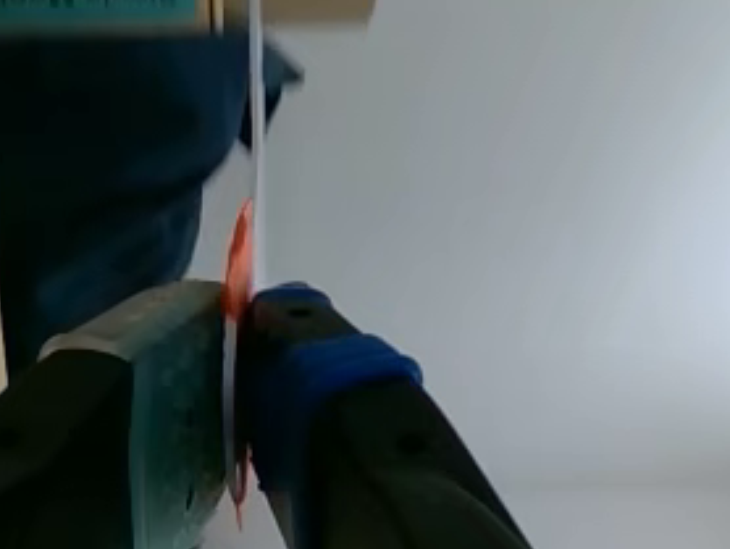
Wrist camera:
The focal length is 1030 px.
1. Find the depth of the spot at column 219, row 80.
~57.9 centimetres
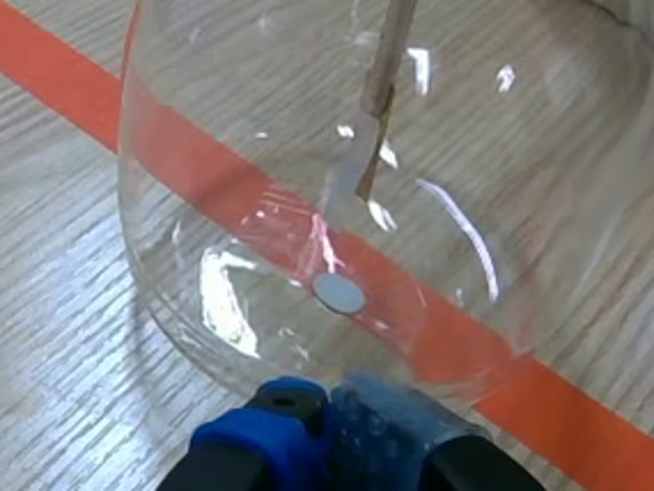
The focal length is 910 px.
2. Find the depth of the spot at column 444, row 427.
~12.5 centimetres
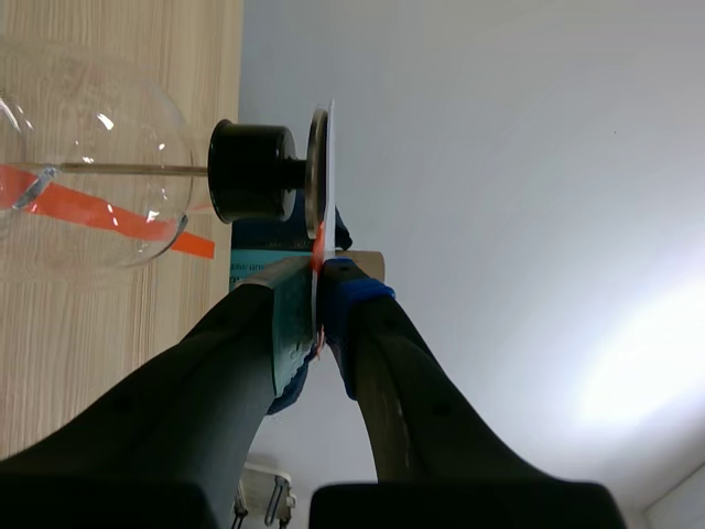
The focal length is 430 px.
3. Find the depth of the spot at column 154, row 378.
~7.0 centimetres
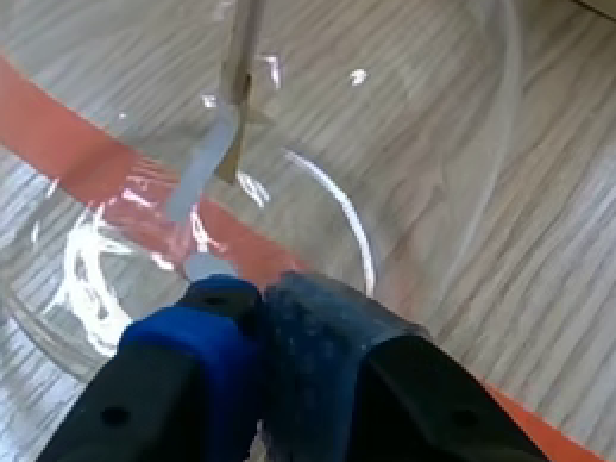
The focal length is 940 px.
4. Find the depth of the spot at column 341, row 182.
~20.3 centimetres
